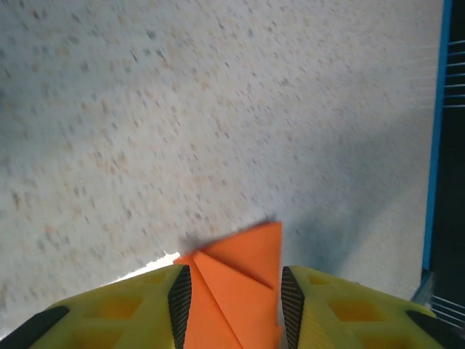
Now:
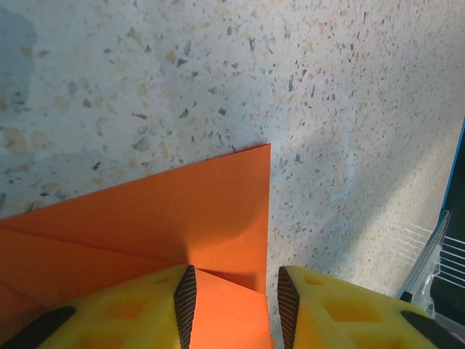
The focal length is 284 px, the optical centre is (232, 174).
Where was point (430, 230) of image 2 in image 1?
[412, 287]
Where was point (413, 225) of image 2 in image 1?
[390, 279]
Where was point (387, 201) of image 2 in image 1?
[360, 258]
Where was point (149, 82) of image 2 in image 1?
[244, 207]
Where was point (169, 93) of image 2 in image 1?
[249, 210]
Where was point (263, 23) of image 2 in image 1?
[281, 179]
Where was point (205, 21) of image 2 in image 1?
[262, 184]
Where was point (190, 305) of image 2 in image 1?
on the gripper
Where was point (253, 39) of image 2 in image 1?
[277, 186]
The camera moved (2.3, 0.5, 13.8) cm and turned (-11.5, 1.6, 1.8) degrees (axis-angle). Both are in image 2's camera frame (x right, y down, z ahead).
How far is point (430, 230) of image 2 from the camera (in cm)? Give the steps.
Match in image 1: (412, 287)
Lens distortion: small
Without the rotation = (412, 287) rotated by (11.5, -1.6, -1.8) degrees = (394, 219)
Shift in x = 394 - 430 = -36 px
Pixels from centre = 394 - 232 = 162 px
Depth = (focal length · move right - pixels from centre · move ahead) / shift = (284 · 2.3 - 162 · 13.8) / (-36) = (653.2 - 2235.6) / (-36) = -1582.4 / (-36) = 44.0 cm
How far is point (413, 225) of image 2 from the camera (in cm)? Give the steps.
Match in image 1: (390, 279)
Lens distortion: small
Without the rotation = (390, 279) rotated by (11.5, -1.6, -1.8) degrees = (375, 212)
Shift in x = 375 - 413 = -38 px
Pixels from centre = 375 - 232 = 143 px
Depth = (focal length · move right - pixels from centre · move ahead) / shift = (284 · 2.3 - 143 · 13.8) / (-38) = (653.2 - 1973.4) / (-38) = -1320.2 / (-38) = 34.7 cm
